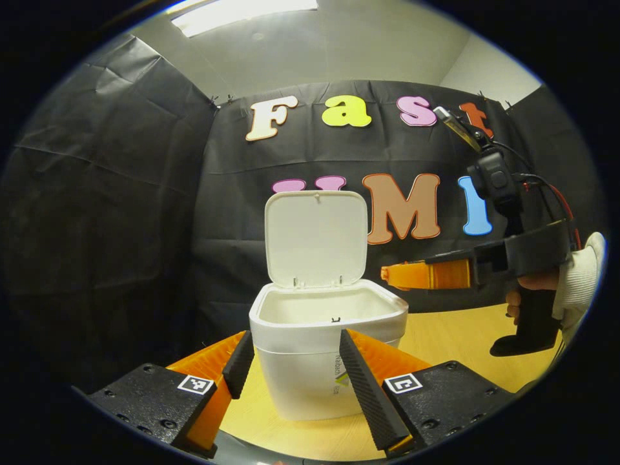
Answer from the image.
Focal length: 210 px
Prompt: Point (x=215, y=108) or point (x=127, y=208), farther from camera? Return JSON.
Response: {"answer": "point (x=215, y=108)"}

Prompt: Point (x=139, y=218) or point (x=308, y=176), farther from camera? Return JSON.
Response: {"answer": "point (x=308, y=176)"}

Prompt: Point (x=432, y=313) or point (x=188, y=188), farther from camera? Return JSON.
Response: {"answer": "point (x=188, y=188)"}

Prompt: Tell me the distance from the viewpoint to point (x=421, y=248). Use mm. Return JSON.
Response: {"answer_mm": 734}

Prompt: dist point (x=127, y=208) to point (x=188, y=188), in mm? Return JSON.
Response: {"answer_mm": 362}

